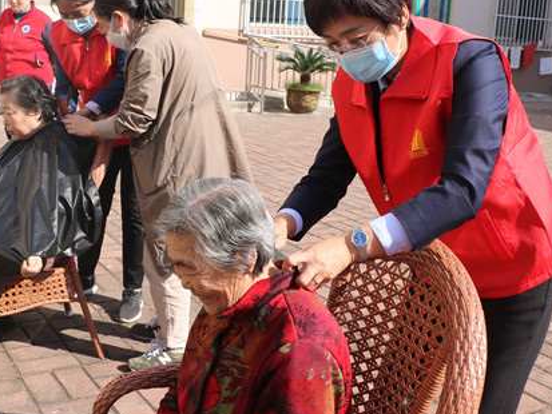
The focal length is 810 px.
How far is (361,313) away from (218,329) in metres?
0.50

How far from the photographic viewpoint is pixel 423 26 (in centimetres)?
204

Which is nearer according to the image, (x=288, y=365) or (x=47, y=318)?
(x=288, y=365)

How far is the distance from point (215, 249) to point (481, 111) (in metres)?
0.68

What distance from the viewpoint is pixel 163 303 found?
3.72m

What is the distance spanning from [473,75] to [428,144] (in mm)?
196

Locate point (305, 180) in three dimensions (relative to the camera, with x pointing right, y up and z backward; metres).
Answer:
(0.08, 0.08, -2.36)

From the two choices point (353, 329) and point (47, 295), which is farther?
point (47, 295)

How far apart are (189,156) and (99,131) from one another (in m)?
0.52

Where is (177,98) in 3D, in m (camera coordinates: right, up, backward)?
(-0.44, 0.49, -3.62)

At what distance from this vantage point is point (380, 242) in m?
1.80

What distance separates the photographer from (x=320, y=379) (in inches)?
64.1

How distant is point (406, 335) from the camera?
2.00 metres

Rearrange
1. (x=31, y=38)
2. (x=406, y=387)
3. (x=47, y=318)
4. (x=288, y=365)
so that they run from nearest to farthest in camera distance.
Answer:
(x=288, y=365)
(x=406, y=387)
(x=47, y=318)
(x=31, y=38)

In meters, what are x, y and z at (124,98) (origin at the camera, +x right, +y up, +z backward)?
(-0.68, 0.49, -3.60)

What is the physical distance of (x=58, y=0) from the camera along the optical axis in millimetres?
4322

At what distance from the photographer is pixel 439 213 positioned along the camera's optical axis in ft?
5.91

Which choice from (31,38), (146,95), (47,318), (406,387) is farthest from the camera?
(31,38)

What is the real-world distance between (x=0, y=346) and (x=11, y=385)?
45cm

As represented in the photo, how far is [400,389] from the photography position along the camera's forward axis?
199cm

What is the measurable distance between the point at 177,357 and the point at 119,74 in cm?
157

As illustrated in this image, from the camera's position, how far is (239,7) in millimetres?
14092

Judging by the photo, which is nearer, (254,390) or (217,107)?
(254,390)
